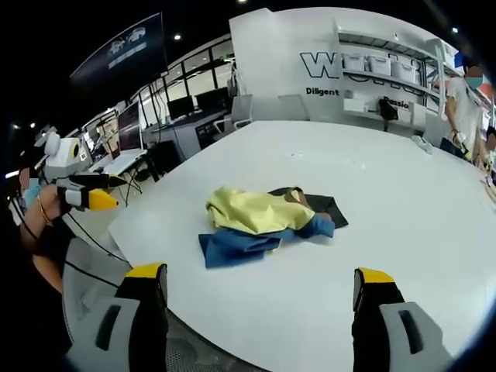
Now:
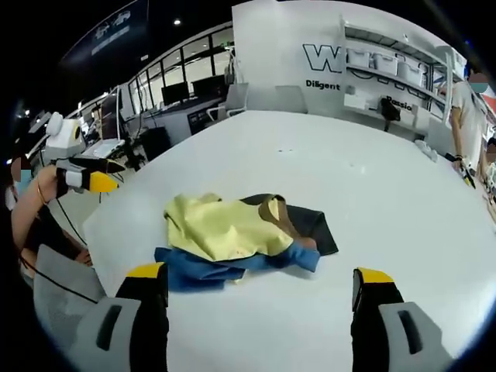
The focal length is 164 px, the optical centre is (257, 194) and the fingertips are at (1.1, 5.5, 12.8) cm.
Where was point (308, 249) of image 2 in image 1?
[325, 220]
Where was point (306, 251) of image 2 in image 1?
[324, 221]
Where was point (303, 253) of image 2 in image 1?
[322, 222]
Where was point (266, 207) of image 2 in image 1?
[289, 194]
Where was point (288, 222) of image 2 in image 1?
[307, 205]
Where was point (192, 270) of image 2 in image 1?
[238, 244]
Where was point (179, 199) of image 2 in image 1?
[221, 191]
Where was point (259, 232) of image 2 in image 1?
[289, 208]
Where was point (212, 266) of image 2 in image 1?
[254, 238]
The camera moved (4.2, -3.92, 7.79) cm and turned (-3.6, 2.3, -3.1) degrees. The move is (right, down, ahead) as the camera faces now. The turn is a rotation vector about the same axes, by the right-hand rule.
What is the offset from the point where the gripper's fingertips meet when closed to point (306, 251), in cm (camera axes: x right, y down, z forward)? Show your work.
In image 1: (324, 221)
Lens distortion: small
Corrected for the turn = (324, 221) rotated by (3.6, -2.3, 3.1) degrees = (315, 213)
Parallax in y = 213 - 251 = -38 px
Pixels from centre = 213 - 194 = 19 px
Depth = (focal length × move down - pixels from centre × move ahead) / parallax = (164 × (-3.92) - 19 × 7.79) / (-38) = (-642.88 - 148.01) / (-38) = -790.89 / (-38) = 20.8 cm
Right of the camera ≈ 6.8 cm
Down from the camera ≈ 7.9 cm
Offset = (right, down, depth) - fingertips = (6.8, 7.9, 20.8) - (1.1, 5.5, 12.8) = (5.7, 2.4, 8.0) cm
Between the fingers? no
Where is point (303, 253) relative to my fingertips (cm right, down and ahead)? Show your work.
In image 1: (322, 222)
Lens distortion: small
Corrected for the turn = (322, 222) rotated by (3.6, -2.3, 3.1) degrees = (313, 214)
Parallax in y = 214 - 253 = -39 px
Pixels from centre = 214 - 194 = 20 px
Depth = (focal length × move down - pixels from centre × move ahead) / parallax = (164 × (-3.92) - 20 × 7.79) / (-39) = (-642.88 - 155.8) / (-39) = -798.68 / (-39) = 20.5 cm
Right of the camera ≈ 6.2 cm
Down from the camera ≈ 8.0 cm
Offset = (right, down, depth) - fingertips = (6.2, 8.0, 20.5) - (1.1, 5.5, 12.8) = (5.1, 2.5, 7.7) cm
Between the fingers? no
